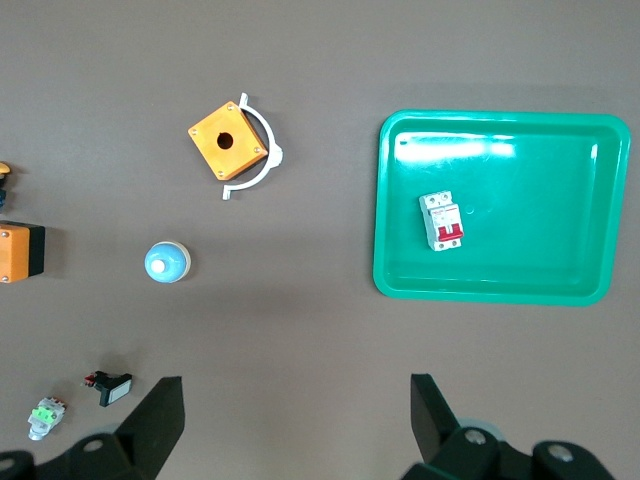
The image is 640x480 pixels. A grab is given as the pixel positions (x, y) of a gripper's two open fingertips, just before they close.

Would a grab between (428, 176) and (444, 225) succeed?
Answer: No

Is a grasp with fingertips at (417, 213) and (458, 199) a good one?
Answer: Yes

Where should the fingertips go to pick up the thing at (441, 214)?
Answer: [[419, 225], [462, 215]]

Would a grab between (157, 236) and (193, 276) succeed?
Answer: Yes

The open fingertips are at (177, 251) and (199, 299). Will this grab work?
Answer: No

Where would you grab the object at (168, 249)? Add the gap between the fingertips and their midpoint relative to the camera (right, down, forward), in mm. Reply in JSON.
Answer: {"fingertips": [[159, 236], [183, 284]], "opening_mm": 81, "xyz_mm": [-229, 29, 587]}

